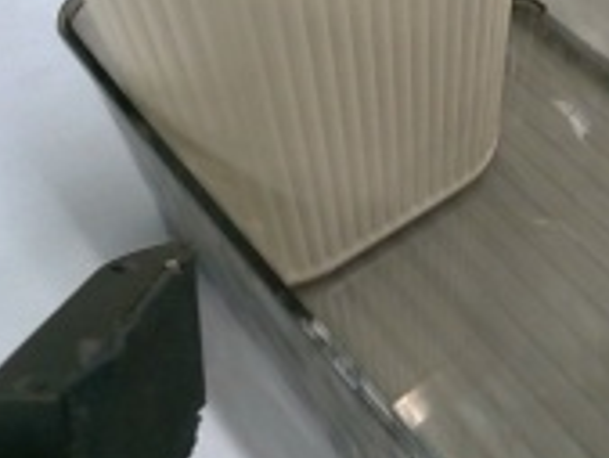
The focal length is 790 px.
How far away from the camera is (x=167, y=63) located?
0.152 m

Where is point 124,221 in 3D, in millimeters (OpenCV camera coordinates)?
(-53, -2, 244)

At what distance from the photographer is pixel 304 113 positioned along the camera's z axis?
171 mm

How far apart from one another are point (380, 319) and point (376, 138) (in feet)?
0.168

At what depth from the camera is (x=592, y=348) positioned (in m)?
0.199

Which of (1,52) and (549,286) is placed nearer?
(549,286)

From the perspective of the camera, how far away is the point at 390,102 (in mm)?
182

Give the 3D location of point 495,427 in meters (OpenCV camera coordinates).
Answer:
(0.048, 0.050, 0.191)

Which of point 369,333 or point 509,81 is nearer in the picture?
point 369,333

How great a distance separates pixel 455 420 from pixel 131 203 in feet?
0.389

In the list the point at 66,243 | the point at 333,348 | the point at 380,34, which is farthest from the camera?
the point at 66,243

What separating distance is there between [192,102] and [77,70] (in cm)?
13.8

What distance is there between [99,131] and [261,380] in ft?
0.350

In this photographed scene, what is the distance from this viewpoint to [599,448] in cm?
18.4

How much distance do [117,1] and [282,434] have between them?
0.363 ft

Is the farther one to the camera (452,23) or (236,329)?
(236,329)

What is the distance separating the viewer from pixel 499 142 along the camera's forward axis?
0.240 metres

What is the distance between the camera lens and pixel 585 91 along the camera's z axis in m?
0.247

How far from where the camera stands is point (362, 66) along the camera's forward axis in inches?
6.70

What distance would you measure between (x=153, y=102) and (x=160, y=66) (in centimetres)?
1.2

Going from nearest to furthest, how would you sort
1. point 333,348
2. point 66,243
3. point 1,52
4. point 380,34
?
point 333,348, point 380,34, point 66,243, point 1,52

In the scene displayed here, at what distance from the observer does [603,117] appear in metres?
0.240

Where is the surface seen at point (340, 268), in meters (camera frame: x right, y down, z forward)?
(0.011, 0.011, 0.222)
